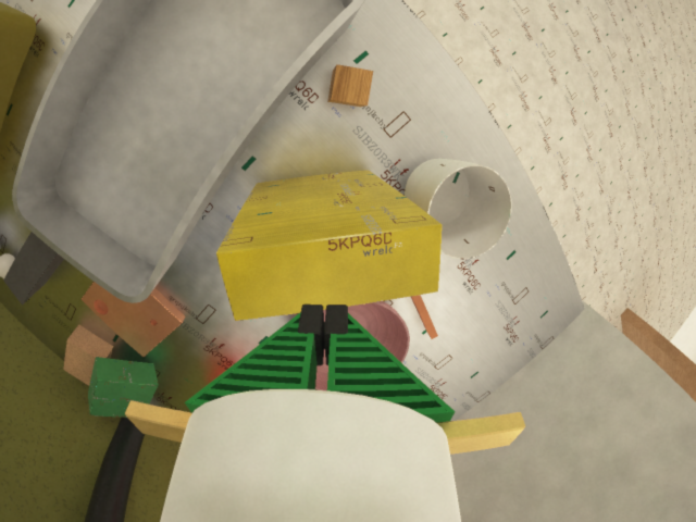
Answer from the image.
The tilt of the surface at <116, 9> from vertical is 0°.
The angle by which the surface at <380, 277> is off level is 0°.
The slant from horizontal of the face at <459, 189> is 0°.
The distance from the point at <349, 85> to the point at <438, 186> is 12.9 cm.
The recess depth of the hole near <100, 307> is 1.1 cm.
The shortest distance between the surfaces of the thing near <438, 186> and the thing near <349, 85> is 9.2 cm.
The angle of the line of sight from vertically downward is 26°.
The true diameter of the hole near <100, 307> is 2.5 cm.
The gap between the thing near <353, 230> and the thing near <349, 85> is 7.1 cm.
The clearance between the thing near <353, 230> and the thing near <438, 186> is 3.6 cm.
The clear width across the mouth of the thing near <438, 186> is 9.6 cm.
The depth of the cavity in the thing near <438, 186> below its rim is 8.3 cm.
